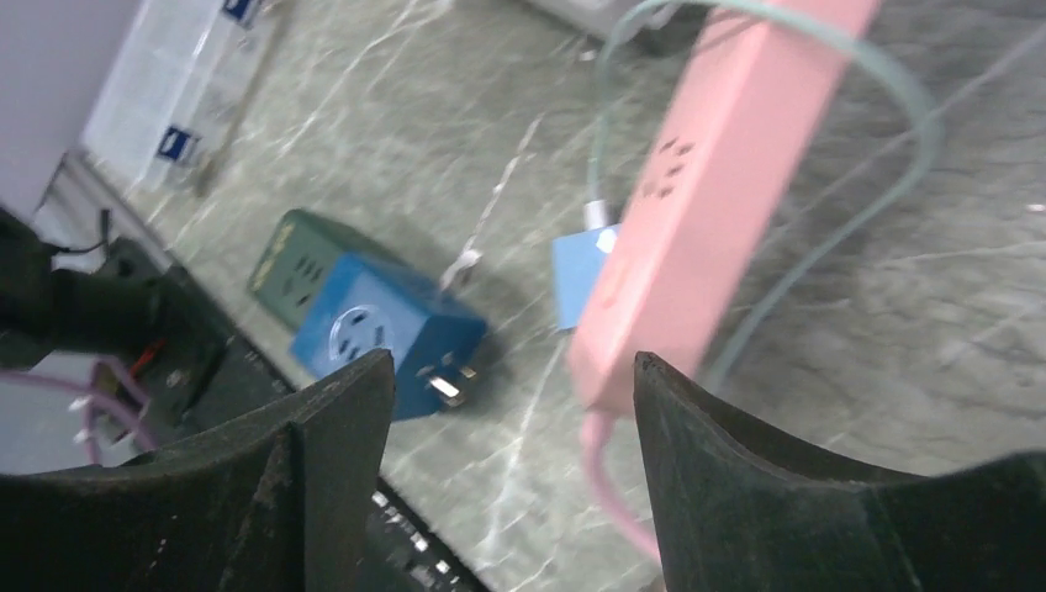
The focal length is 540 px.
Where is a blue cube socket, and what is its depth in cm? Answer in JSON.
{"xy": [382, 307], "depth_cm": 23.6}
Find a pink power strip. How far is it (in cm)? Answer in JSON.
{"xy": [760, 77], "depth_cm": 13.3}
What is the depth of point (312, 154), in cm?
38.1
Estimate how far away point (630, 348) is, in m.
0.152
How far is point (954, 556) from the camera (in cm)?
3.9
